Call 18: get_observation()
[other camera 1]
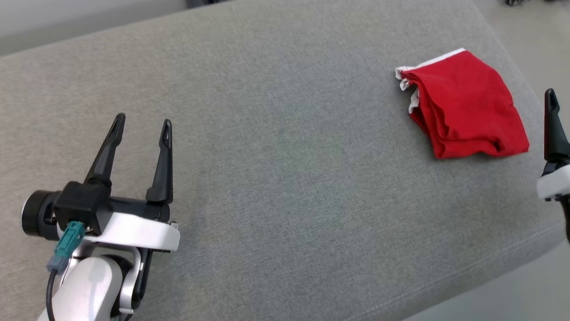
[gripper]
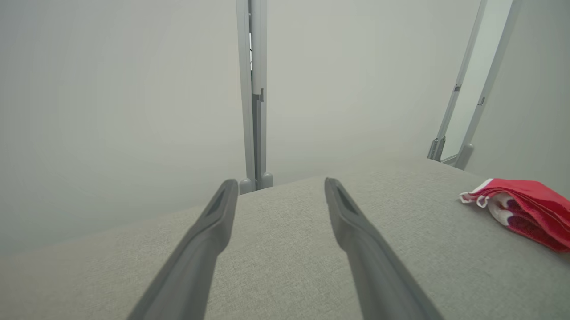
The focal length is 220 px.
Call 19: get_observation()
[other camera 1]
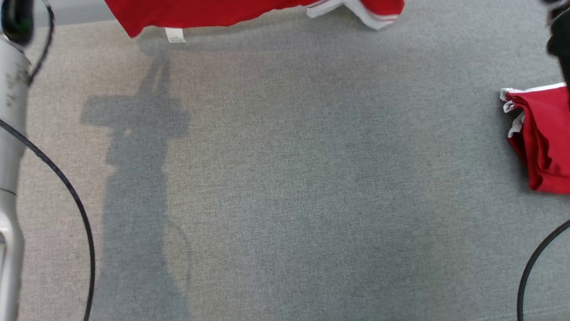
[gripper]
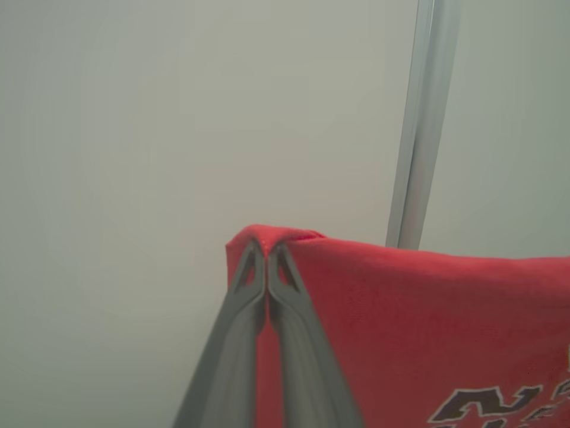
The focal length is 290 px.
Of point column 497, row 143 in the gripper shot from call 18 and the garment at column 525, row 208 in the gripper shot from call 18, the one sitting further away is point column 497, row 143 in the gripper shot from call 18.
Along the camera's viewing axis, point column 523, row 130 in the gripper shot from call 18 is 81.6 cm out.
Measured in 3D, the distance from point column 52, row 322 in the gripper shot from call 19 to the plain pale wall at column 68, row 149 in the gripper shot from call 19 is 24.5 cm.
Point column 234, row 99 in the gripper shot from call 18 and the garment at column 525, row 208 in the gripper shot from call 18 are 57.6 cm apart.
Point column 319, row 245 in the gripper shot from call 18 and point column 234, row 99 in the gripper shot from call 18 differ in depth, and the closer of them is point column 319, row 245 in the gripper shot from call 18.
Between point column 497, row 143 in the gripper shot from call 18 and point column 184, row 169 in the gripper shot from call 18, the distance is 121.2 cm.
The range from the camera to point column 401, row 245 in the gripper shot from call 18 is 26.1 cm.
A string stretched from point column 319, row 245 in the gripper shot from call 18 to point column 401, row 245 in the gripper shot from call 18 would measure 10.0 cm.
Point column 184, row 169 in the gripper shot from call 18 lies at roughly 56.5 cm from the camera.
